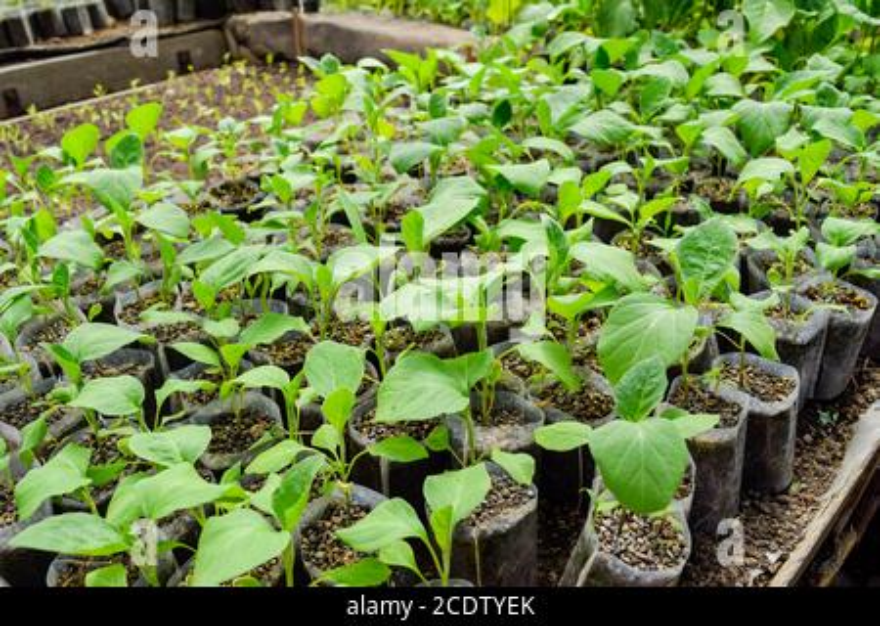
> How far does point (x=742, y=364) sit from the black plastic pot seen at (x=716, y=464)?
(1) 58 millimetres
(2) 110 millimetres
(2) 110 millimetres
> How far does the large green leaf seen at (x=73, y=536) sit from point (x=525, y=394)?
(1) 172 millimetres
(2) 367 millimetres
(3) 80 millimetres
(2) 367 millimetres
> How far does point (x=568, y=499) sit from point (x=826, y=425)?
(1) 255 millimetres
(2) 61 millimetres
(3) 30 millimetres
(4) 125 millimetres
(1) 255 millimetres
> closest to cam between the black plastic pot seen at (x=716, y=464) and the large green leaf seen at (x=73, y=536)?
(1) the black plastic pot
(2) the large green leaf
(2) the large green leaf
